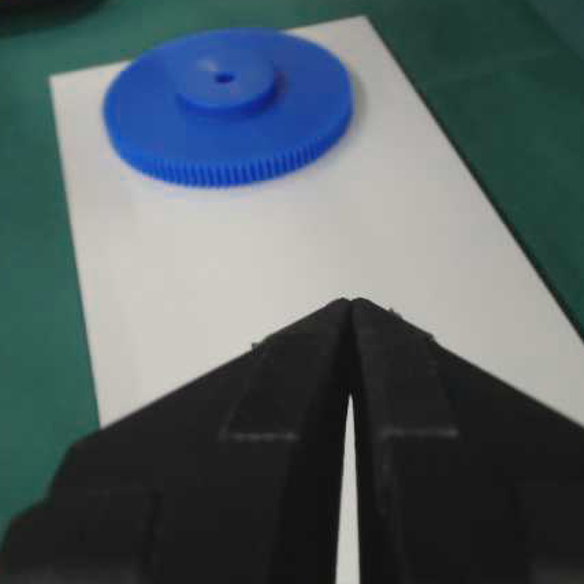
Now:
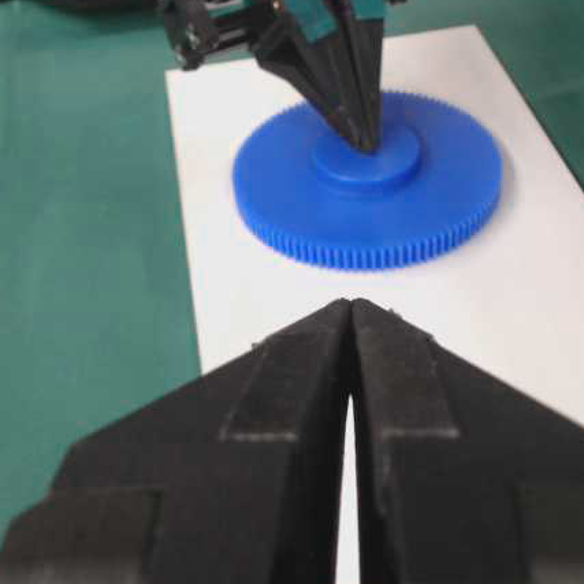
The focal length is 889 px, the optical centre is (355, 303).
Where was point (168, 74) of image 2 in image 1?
[53, 79]
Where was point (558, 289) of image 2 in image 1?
[452, 277]
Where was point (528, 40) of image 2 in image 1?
[418, 29]
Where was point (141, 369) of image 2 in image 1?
[31, 387]
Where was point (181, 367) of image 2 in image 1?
[72, 381]
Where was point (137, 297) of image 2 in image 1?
[25, 312]
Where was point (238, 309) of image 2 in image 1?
[130, 318]
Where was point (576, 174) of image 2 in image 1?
[468, 161]
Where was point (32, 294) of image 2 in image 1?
out of view
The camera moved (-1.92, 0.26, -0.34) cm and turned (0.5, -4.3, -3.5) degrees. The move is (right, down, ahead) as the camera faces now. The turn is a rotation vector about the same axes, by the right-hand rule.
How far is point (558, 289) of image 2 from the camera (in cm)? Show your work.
In image 1: (452, 277)
Lens distortion: small
Corrected for the turn = (452, 277) rotated by (-0.5, 4.3, 3.5) degrees = (521, 293)
Shift in x = 521 - 558 = -37 px
Pixels from centre = 521 - 355 = 166 px
Depth = (focal length · move right - pixels from centre · move ahead) / shift = (889 · (-1.92) - 166 · (-0.34)) / (-37) = (-1706.88 - (-56.44)) / (-37) = -1650.44 / (-37) = 44.6 cm
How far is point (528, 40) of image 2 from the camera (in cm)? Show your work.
In image 1: (418, 29)
Lens distortion: small
Corrected for the turn = (418, 29) rotated by (-0.5, 4.3, 3.5) degrees = (502, 42)
Shift in x = 502 - 528 = -26 px
Pixels from centre = 502 - 355 = 147 px
Depth = (focal length · move right - pixels from centre · move ahead) / shift = (889 · (-1.92) - 147 · (-0.34)) / (-26) = (-1706.88 - (-49.98)) / (-26) = -1656.9 / (-26) = 63.7 cm
